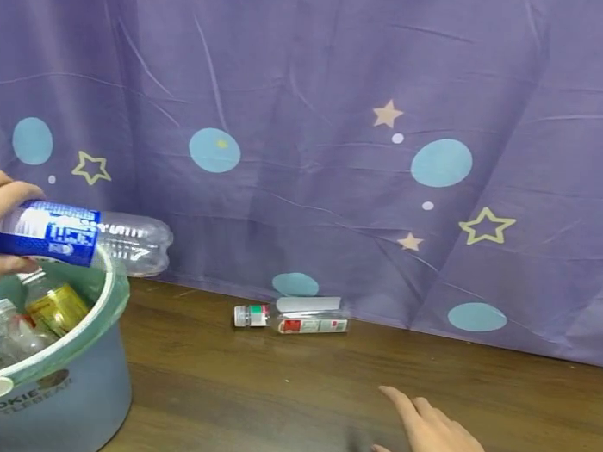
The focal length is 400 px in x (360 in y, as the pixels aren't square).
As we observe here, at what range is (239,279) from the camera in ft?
2.46

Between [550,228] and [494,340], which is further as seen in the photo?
[494,340]

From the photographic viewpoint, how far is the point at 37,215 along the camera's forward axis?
0.30 m

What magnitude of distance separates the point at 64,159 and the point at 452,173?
0.57m

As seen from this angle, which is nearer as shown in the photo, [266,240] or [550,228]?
[550,228]

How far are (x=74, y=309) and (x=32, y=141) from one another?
0.891ft

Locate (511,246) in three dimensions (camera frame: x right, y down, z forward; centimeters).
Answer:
(29.0, 3.5, 61.9)

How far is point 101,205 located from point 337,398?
1.785 feet

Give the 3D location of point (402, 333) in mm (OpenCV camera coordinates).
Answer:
(185, 222, 769)

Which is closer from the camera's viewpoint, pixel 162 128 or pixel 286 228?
pixel 162 128

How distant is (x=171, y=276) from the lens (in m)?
0.79

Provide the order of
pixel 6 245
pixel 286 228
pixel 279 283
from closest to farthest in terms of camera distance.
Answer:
1. pixel 6 245
2. pixel 286 228
3. pixel 279 283

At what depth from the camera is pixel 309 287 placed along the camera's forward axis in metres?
0.73

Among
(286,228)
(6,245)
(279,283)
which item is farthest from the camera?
(279,283)

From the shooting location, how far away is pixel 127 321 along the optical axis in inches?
27.01

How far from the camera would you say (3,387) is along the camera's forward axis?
0.979ft

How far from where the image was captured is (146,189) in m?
0.64

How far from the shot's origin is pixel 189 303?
0.75 metres

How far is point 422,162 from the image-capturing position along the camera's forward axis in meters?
0.57

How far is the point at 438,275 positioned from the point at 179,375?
44.8 centimetres

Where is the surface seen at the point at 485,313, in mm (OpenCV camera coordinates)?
(297, 162, 703)

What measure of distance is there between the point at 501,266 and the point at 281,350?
1.212 ft

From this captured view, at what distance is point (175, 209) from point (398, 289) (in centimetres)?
41.1
